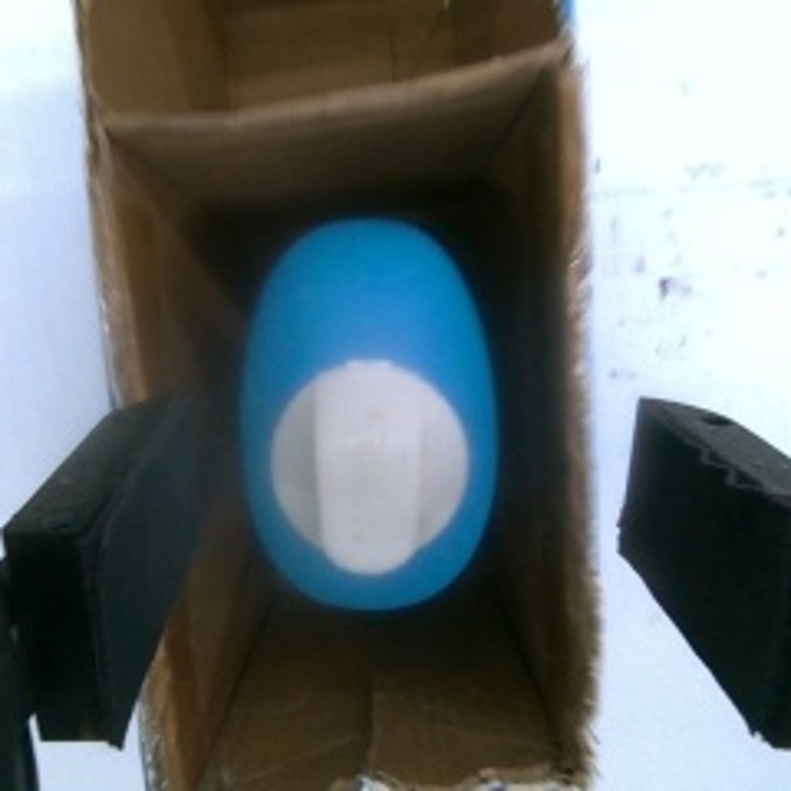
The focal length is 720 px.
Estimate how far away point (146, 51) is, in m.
0.183
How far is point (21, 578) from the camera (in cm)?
6.8
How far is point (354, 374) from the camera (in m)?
0.119
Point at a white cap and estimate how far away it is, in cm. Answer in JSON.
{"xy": [367, 466], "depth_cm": 11.6}
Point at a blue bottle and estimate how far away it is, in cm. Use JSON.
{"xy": [367, 423], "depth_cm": 11.6}
